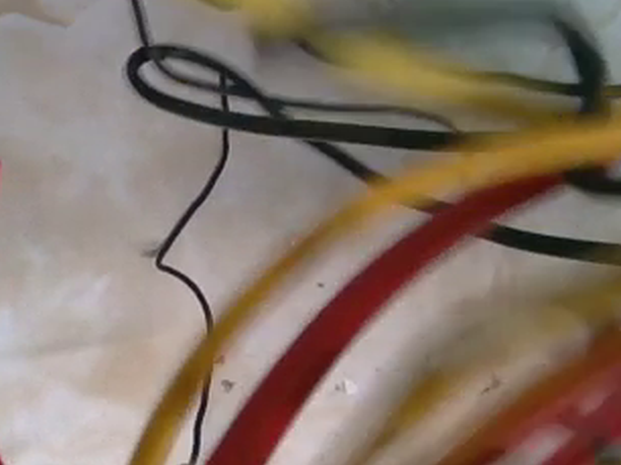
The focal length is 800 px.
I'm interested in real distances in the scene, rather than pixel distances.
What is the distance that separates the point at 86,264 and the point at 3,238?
25 mm

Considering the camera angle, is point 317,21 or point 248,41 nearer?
point 248,41

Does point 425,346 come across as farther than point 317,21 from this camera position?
Yes

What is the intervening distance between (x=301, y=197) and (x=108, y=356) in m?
0.092

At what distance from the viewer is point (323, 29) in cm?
29.7

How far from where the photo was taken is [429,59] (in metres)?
0.337

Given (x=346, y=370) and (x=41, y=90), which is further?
(x=346, y=370)

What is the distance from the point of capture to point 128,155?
236 millimetres

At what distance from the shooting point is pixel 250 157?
26.8 cm

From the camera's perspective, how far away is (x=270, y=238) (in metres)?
0.270

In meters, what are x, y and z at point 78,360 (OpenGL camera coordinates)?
(-0.065, -0.036, -0.218)

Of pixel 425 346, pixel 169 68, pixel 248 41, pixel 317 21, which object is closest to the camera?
pixel 169 68

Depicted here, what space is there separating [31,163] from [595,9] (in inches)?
12.74

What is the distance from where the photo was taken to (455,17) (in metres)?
0.351

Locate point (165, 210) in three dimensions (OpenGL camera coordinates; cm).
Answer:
(-4.5, 0.7, -24.2)

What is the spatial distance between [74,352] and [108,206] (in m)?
0.044

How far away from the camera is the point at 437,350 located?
321mm

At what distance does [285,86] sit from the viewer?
28.1cm

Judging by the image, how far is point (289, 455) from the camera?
265mm

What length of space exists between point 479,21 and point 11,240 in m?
0.236

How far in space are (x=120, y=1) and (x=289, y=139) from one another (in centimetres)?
7.4

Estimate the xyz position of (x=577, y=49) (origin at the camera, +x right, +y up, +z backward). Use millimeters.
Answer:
(130, 90, -415)

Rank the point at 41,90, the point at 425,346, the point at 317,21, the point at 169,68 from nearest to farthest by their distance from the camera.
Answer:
the point at 41,90 → the point at 169,68 → the point at 317,21 → the point at 425,346
